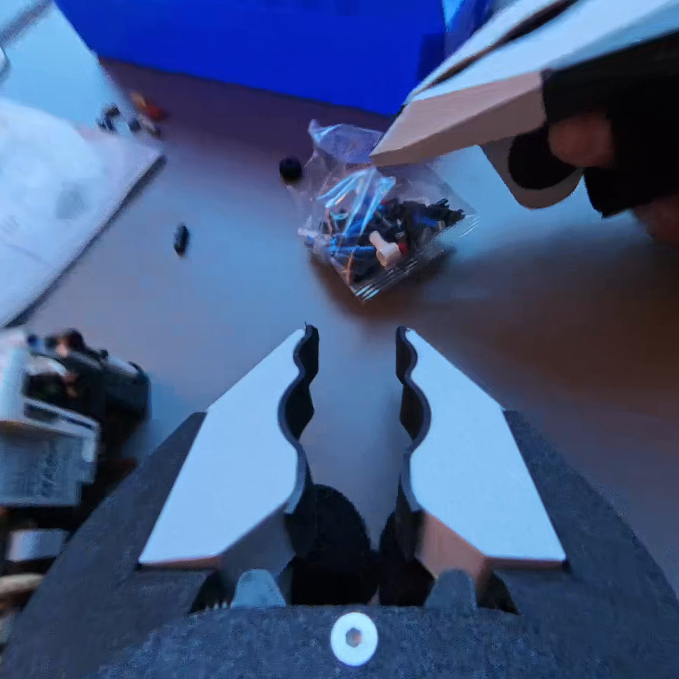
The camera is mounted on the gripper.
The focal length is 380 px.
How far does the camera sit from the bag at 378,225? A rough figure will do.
6 in
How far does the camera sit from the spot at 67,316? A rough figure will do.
9 in
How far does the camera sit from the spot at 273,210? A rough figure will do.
9 in
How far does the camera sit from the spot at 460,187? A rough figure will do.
9 in
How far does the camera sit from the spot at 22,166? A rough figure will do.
11 in
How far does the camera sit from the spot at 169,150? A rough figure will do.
10 in
